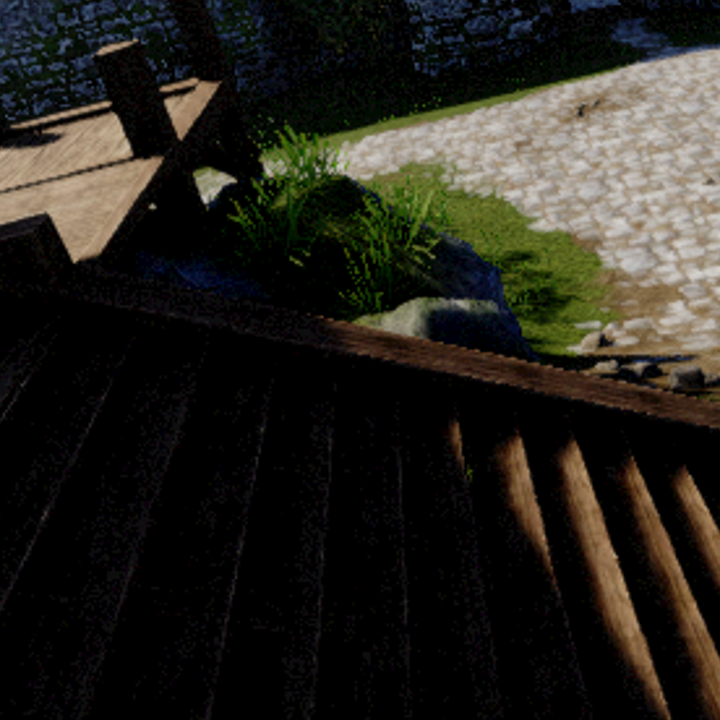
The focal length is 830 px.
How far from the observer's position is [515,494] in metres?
4.77

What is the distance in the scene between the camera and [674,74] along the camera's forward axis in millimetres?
17767

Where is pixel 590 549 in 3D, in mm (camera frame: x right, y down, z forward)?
(1263, 985, 4527)

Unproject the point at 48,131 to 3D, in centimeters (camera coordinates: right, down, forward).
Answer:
(-376, -287, 1044)

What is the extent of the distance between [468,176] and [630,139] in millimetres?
3212

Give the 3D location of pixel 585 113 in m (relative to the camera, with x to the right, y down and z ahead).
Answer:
(4.93, -5.37, 17.08)

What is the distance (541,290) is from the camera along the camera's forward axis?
11660 mm

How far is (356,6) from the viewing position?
2658 centimetres

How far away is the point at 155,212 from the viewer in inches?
321

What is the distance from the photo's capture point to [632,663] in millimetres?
3933

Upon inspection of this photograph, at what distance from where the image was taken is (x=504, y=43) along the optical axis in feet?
76.0

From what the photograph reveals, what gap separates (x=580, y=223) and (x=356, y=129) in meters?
9.30

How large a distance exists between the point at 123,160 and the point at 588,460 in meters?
4.97

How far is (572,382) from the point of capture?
5.57 m

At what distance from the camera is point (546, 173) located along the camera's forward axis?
49.3 ft
